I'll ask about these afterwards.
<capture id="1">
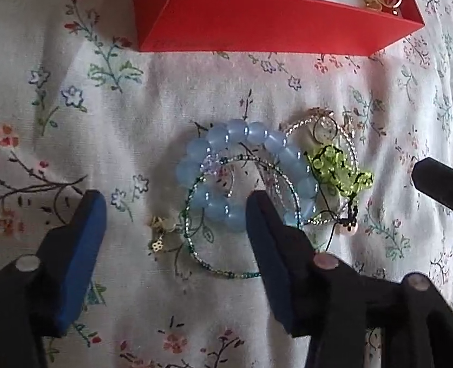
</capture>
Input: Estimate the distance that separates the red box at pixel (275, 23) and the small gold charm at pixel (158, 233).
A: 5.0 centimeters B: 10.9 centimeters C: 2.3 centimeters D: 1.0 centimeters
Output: B
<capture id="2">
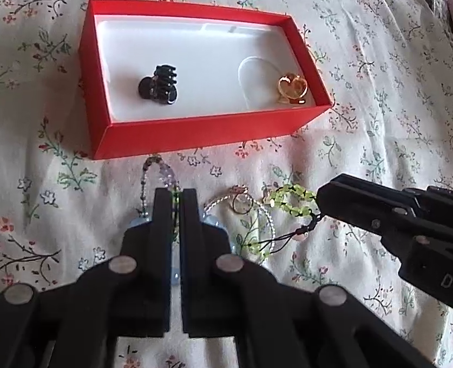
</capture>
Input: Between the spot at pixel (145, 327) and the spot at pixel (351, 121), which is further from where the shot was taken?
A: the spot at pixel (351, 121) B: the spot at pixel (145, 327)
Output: A
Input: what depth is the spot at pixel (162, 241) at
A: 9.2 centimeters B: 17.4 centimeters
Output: A
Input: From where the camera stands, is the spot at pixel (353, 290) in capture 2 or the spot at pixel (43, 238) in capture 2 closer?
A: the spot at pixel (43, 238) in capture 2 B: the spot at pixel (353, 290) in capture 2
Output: A
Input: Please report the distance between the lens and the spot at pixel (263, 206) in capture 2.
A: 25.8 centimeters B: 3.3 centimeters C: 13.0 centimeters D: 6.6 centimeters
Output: A
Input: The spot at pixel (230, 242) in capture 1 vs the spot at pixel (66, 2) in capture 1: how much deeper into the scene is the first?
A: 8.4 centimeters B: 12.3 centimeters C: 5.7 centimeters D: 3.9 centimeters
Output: D
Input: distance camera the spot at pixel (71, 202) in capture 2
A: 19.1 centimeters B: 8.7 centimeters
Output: A
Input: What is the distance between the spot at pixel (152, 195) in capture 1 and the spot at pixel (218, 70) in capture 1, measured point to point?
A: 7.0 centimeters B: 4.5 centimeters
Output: A
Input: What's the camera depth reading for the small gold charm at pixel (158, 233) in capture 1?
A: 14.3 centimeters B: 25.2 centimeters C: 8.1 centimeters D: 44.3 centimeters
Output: A
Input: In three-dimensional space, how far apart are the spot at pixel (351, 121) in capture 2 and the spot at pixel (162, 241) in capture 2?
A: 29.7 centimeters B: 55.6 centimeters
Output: A
